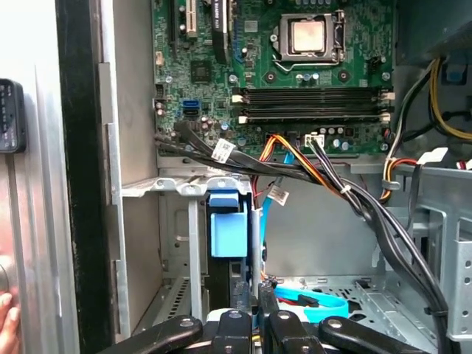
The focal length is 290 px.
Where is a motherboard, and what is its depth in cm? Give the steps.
Position in the image: (249, 70)
Opposite edges: (155, 78), (391, 78)
Apparent size = 391 - 155 = 236 px
Actual size ≈ 24.2 cm
Depth = focal length * actual size / apparent size = 290 * 24.2 / 236 = 29.7 cm
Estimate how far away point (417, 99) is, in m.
0.302
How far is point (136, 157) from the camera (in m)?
0.246
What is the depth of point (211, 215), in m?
0.173
